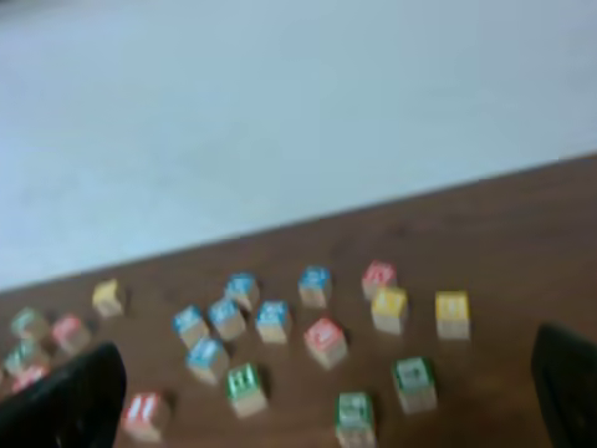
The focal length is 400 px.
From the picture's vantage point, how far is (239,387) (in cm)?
38.3

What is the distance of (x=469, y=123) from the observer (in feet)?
1.850

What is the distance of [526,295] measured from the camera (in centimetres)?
41.9

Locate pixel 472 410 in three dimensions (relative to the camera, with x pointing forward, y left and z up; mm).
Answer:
(339, -149, -160)

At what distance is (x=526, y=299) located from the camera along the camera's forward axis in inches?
16.38

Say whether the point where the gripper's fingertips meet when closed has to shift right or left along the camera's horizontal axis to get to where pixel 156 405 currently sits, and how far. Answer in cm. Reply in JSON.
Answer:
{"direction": "left", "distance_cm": 14.0}

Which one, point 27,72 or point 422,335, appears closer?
point 422,335

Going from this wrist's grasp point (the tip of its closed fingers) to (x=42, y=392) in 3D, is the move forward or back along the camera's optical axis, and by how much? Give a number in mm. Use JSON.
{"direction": "back", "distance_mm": 22}

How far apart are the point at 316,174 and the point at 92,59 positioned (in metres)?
0.324

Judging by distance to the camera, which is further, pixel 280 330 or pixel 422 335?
pixel 280 330

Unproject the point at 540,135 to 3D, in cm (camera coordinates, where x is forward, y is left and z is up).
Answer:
(57.7, -35.8, 13.2)

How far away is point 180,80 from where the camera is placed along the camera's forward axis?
0.520 m

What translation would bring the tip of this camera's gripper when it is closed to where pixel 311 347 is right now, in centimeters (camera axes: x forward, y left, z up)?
(32.4, -1.0, -9.4)

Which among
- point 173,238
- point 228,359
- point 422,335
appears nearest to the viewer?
point 422,335

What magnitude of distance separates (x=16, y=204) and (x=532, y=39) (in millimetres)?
758

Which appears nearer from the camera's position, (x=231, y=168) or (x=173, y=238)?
(x=231, y=168)

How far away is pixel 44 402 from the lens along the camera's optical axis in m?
0.072

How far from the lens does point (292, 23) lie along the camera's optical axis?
1.602 ft

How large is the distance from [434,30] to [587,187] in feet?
0.991

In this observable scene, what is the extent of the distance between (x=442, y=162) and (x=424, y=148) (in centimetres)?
3.7

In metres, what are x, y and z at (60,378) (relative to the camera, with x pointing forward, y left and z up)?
(0.078, 0.045, -0.029)

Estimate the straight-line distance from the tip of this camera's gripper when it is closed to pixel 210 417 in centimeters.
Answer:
35.4

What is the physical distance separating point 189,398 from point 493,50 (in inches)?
21.88

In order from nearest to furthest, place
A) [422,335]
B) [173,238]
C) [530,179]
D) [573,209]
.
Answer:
1. [422,335]
2. [573,209]
3. [530,179]
4. [173,238]

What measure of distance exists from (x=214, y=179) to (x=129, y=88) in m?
0.161

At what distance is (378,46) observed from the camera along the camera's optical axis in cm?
50.5

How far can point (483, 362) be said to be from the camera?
371mm
